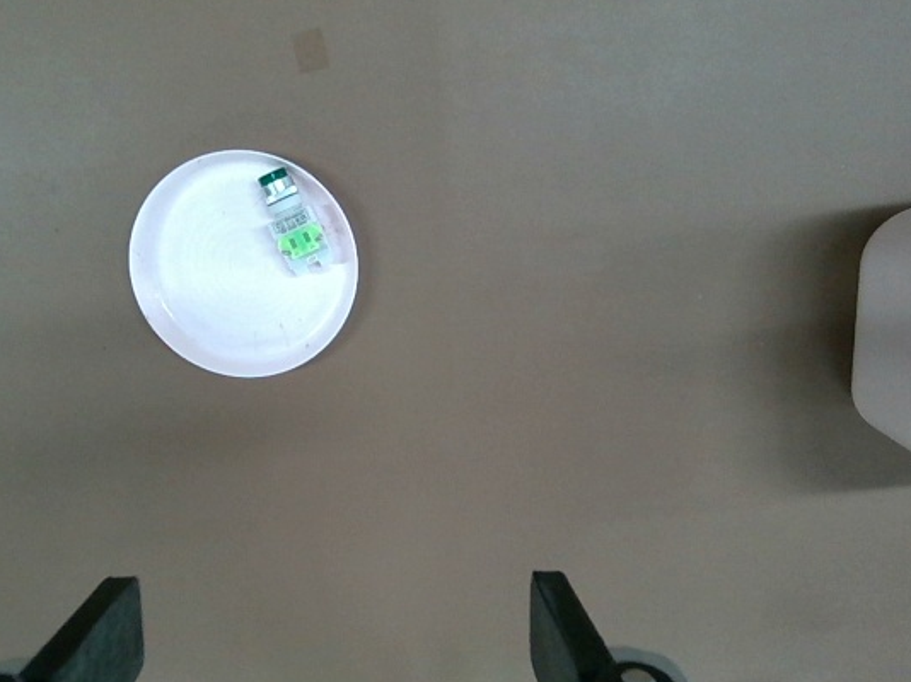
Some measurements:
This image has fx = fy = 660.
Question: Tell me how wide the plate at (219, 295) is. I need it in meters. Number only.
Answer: 0.185

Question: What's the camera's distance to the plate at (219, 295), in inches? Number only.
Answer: 21.8

